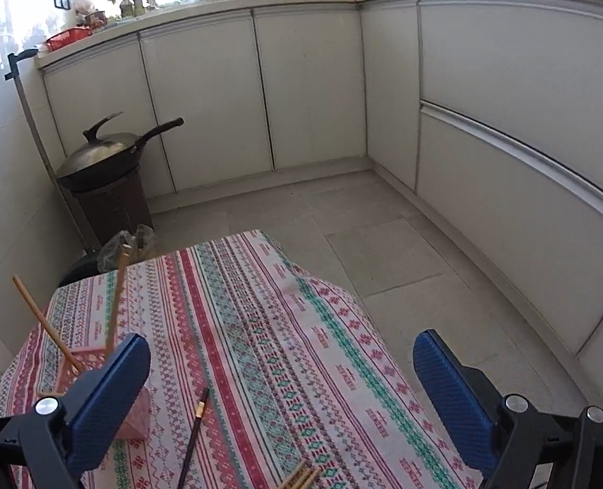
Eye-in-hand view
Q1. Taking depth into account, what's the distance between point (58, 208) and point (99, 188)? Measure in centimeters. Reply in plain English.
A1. Between point (58, 208) and point (99, 188), the distance is 24.5 centimeters.

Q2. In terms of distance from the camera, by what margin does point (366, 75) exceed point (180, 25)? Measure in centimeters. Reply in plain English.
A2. The additional distance from the camera to point (366, 75), beyond point (180, 25), is 25.9 centimeters.

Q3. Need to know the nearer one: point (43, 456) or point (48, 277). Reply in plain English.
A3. Between point (43, 456) and point (48, 277), the lens is nearest to point (43, 456).

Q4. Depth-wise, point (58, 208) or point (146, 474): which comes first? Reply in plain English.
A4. Of point (58, 208) and point (146, 474), the lower depth value goes to point (146, 474).

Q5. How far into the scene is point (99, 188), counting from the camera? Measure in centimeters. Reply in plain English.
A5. Point (99, 188) appears at a camera distance of 85.2 centimeters.

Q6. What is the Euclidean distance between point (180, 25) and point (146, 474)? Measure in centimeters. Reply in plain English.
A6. Straight-line distance, point (180, 25) to point (146, 474): 121.0 centimeters.

